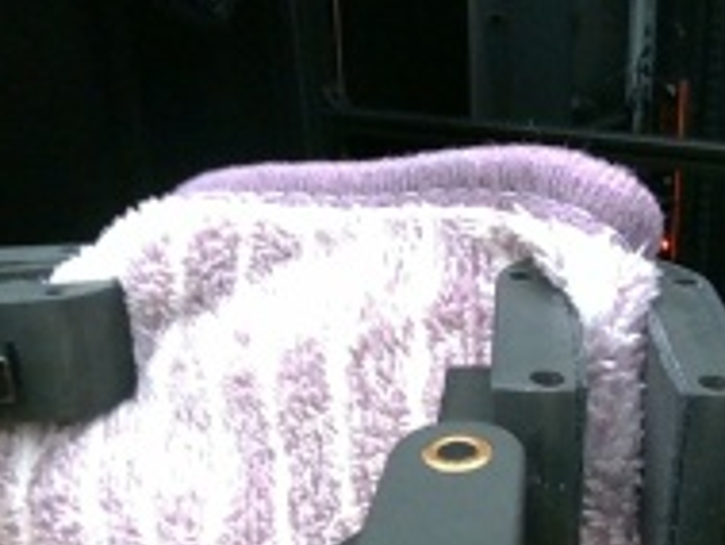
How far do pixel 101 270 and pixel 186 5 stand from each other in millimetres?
1303

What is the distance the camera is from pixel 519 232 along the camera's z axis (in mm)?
108

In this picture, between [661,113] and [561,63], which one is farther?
[661,113]

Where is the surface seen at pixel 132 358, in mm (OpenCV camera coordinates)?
(-41, 16, 165)

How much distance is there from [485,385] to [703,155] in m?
1.049

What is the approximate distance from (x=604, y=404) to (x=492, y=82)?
1376 millimetres

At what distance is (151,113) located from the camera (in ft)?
4.614

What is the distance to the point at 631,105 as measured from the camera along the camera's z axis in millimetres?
1964

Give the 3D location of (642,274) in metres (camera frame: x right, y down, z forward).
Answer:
(0.033, 0.000, 0.095)

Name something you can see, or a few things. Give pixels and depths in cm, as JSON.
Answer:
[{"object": "towel", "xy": [293, 374], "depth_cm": 14.9}]

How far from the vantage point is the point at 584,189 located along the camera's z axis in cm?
11.2

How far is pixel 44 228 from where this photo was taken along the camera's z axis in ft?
4.385

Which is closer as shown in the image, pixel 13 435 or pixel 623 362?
pixel 623 362

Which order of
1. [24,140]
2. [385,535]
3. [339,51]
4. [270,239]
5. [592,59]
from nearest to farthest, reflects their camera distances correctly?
[385,535] → [270,239] → [24,140] → [339,51] → [592,59]

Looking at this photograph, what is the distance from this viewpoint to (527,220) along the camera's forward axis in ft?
0.360

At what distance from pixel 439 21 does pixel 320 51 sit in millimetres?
206

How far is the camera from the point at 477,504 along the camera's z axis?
63 millimetres

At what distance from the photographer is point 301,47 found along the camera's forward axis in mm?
1422
